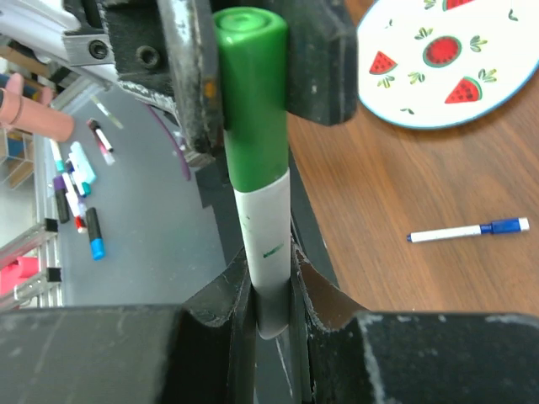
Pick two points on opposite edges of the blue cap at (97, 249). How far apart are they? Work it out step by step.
True size: about 3.9 cm
Endpoints: (96, 238), (99, 259)
Size in the image = sqrt((99 - 96)^2 + (259 - 238)^2) = 21 px
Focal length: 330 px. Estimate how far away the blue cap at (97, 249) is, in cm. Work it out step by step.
Depth = focal length * true size / size in the image = 330 * 3.9 / 21 = 61.3 cm
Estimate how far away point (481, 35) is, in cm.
36.3
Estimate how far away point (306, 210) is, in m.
0.440
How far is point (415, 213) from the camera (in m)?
0.372
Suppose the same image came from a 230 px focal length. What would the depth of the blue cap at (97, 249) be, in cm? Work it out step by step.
Depth = focal length * true size / size in the image = 230 * 3.9 / 21 = 42.7 cm
